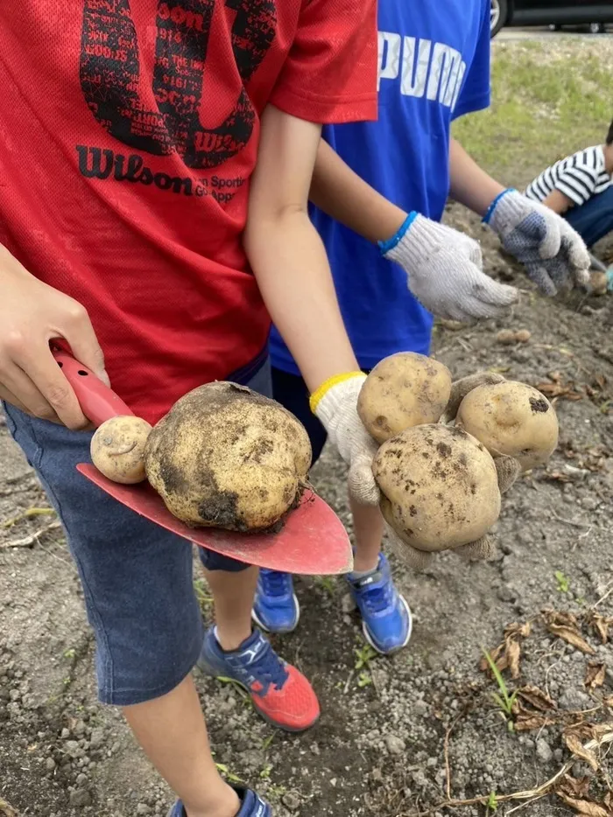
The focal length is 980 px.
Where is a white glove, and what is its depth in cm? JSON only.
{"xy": [446, 270], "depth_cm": 99.6}
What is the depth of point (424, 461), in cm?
74.6
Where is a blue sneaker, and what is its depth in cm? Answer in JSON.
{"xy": [264, 680], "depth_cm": 107.0}
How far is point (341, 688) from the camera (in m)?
1.117
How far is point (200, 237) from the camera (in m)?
0.816
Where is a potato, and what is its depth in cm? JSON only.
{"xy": [228, 459], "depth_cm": 70.8}
